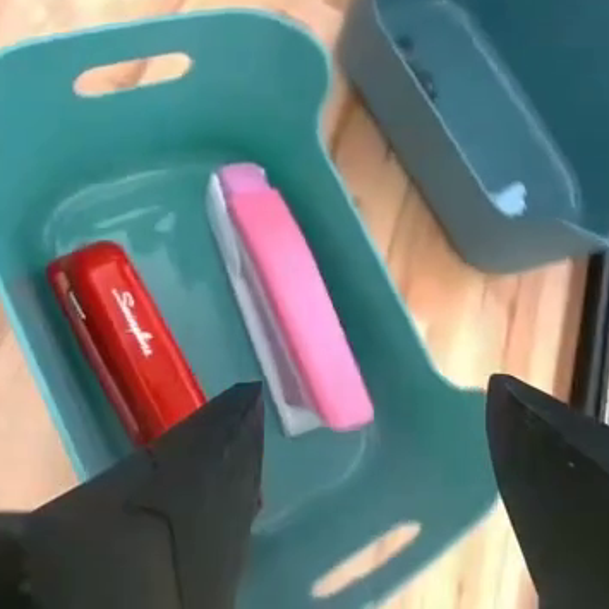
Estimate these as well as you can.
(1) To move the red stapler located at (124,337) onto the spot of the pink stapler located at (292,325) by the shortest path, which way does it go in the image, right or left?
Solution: right
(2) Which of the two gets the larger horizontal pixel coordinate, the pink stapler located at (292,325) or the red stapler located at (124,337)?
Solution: the pink stapler
